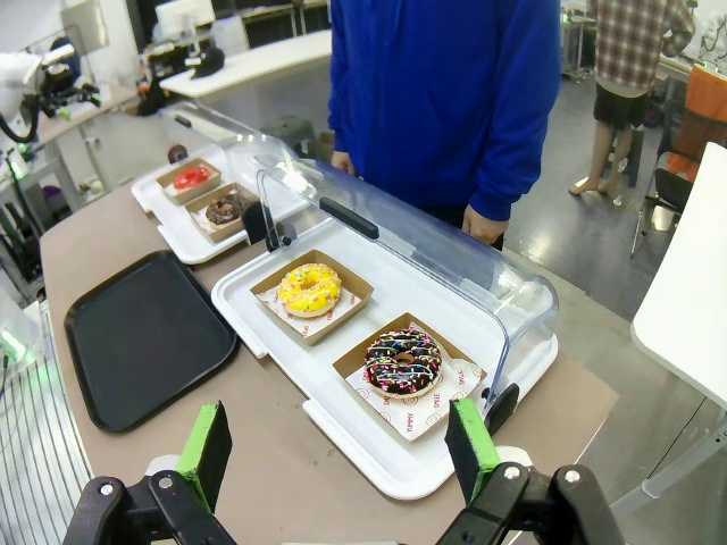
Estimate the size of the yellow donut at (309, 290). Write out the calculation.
Physical span ~ 9.2 cm
Opposite edges: (278, 290), (340, 290)
Span in the image = 340 - 278 = 62 px
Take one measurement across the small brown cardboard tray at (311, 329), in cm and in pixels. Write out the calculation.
Physical span ~ 12.6 cm
Opposite edges: (279, 319), (347, 268)
Span in the image = sqrt((347 - 279)**2 + (319 - 268)**2) = 85 px
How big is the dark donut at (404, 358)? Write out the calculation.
Physical span ~ 8.9 cm
Opposite edges: (366, 362), (441, 362)
Span in the image = 441 - 366 = 75 px
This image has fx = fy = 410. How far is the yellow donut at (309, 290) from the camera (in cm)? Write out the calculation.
Distance = focal length * physical span / span in the image = 410 * 9.2 / 62 = 60.8 cm
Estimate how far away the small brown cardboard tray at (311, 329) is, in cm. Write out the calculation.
Distance = focal length * physical span / span in the image = 410 * 12.6 / 85 = 60.8 cm
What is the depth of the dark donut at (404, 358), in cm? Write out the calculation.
Distance = focal length * physical span / span in the image = 410 * 8.9 / 75 = 48.7 cm
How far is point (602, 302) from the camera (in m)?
1.617
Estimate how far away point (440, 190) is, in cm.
74.8
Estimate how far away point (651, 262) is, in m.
1.765
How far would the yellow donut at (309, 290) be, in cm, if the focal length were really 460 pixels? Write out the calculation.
Distance = focal length * physical span / span in the image = 460 * 9.2 / 62 = 68.3 cm
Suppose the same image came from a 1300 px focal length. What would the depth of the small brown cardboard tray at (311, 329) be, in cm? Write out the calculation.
Distance = focal length * physical span / span in the image = 1300 * 12.6 / 85 = 192.7 cm
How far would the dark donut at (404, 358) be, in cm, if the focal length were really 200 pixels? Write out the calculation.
Distance = focal length * physical span / span in the image = 200 * 8.9 / 75 = 23.7 cm
